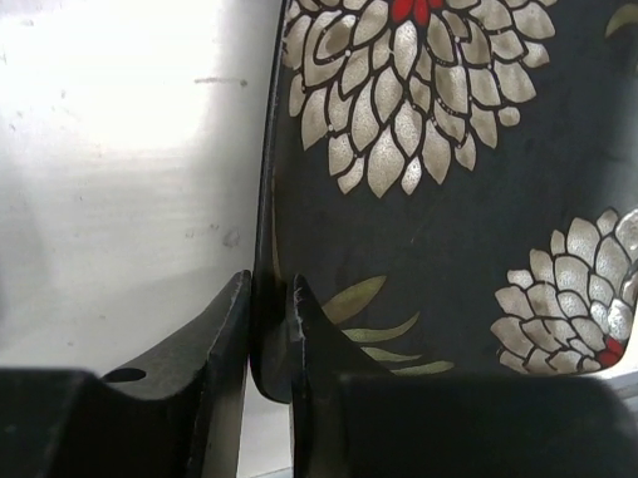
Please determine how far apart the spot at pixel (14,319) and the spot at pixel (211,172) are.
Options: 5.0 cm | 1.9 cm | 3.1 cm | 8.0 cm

8.0 cm

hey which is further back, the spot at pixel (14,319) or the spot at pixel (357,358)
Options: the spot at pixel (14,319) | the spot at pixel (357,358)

the spot at pixel (14,319)

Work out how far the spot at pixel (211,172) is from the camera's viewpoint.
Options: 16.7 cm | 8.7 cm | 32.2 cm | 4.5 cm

16.7 cm

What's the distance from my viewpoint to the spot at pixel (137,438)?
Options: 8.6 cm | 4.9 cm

4.9 cm

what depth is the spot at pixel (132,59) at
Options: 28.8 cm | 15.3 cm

15.3 cm

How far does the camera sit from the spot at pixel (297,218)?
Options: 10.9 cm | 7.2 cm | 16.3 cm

16.3 cm

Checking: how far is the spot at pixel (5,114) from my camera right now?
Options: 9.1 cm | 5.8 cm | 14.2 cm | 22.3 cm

14.2 cm

